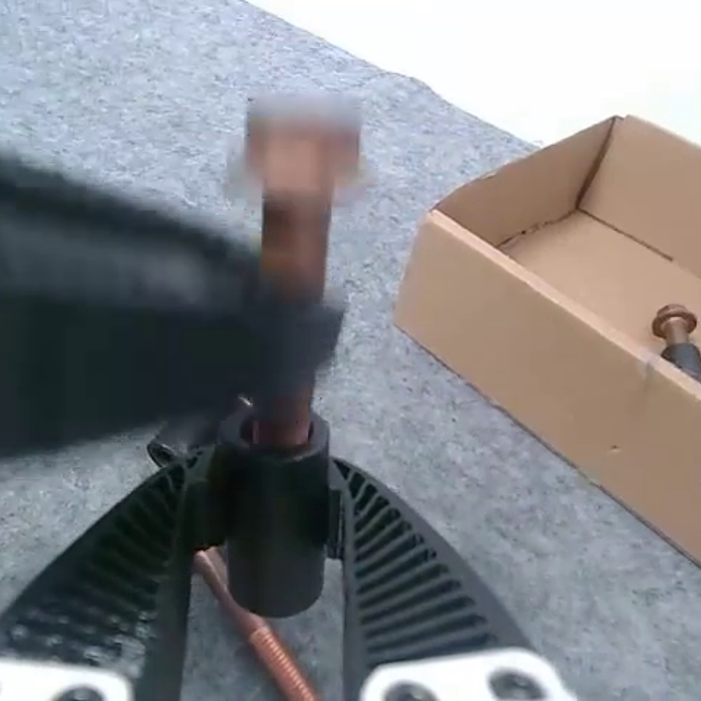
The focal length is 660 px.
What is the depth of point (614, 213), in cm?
41.2
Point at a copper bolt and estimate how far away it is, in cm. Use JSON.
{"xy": [673, 322], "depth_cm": 34.0}
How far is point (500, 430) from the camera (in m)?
0.297
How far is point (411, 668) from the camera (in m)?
0.076
